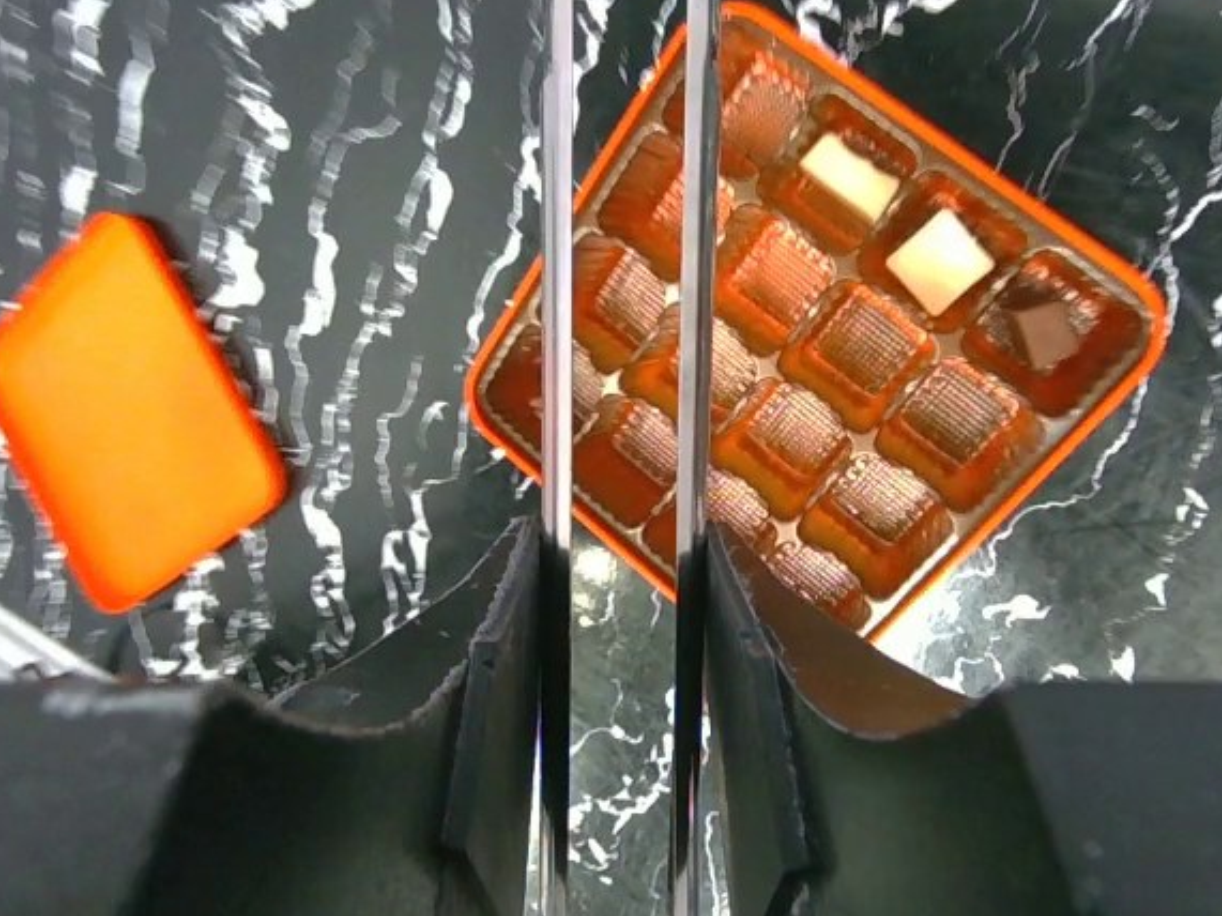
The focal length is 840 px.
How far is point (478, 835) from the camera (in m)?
0.074
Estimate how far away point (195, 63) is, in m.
0.423
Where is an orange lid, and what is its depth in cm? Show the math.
Pixel: (142, 452)
Edges: (40, 273), (199, 554)
Span in pixels = √((199 - 40)² + (554 - 273)²) = 323 px
Real span ≈ 19.0 cm
Distance from the camera = focal length × real span / span in pixels = 840 × 19.0 / 323 = 49.4 cm
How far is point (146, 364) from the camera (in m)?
0.470
